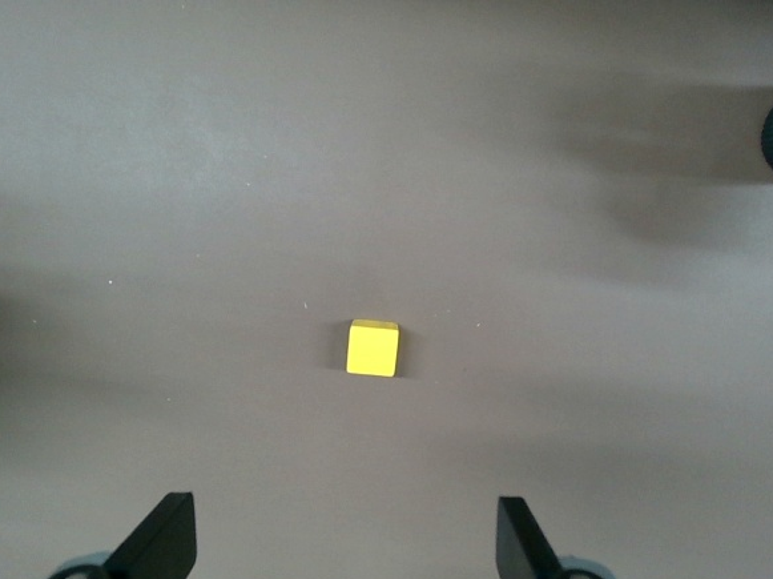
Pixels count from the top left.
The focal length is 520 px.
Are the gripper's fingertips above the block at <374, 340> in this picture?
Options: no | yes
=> no
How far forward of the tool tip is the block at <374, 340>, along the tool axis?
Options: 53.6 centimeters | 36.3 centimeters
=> 36.3 centimeters
